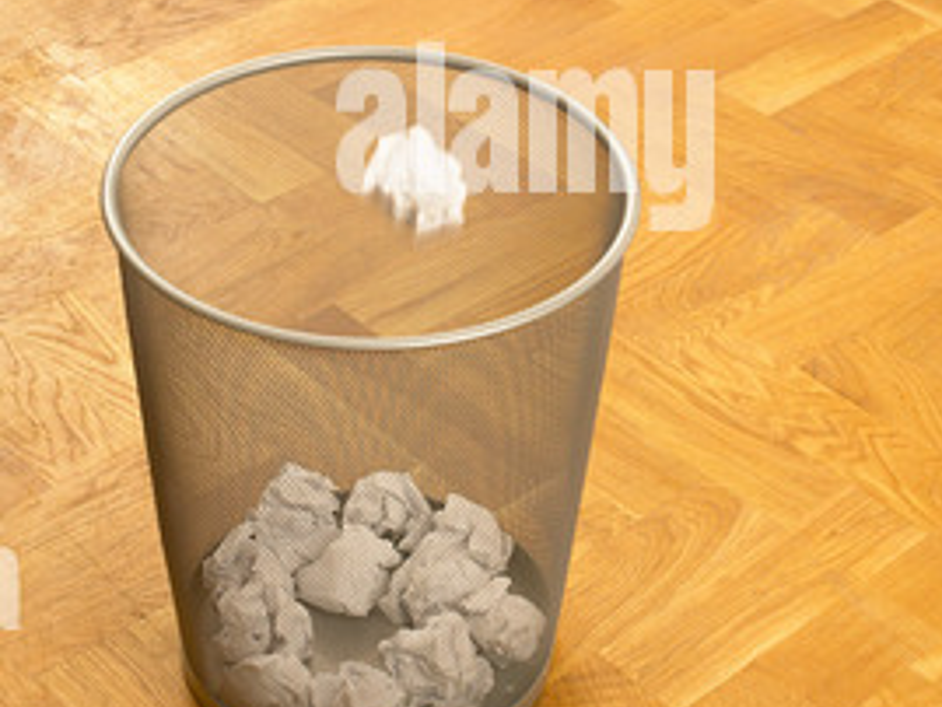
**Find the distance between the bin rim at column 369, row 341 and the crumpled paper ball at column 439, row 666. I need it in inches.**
Straight line: 9.6 inches.

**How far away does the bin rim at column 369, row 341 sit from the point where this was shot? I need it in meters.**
About 1.803 meters.

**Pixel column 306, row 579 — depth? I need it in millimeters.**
Maybe 1981 millimeters.

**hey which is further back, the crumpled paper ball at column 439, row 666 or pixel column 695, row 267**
Pixel column 695, row 267 is the farther one.

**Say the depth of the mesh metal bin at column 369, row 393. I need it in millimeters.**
Somewhere near 1875 millimeters.

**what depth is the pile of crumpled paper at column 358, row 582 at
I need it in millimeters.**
1970 millimeters.

